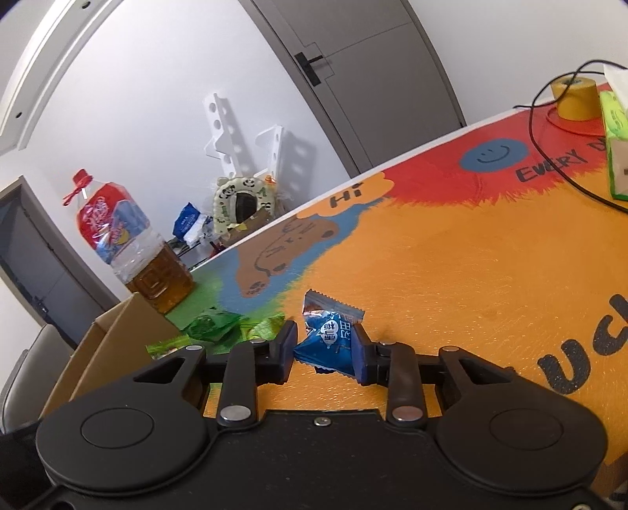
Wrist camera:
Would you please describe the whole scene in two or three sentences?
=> A black two-fingered gripper holds a small blue packet over a brightly painted table with lettering and drawings on it. Green packets, a cardboard box and a plastic bottle are on the left, while a roll of yellow tape and a black cable are at the upper right. The room behind has white walls and grey doors, and the view is tilted.
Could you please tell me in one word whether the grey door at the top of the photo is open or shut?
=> Shut
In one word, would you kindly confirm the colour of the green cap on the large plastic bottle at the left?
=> Red
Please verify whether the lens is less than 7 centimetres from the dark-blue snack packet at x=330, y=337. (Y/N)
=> N
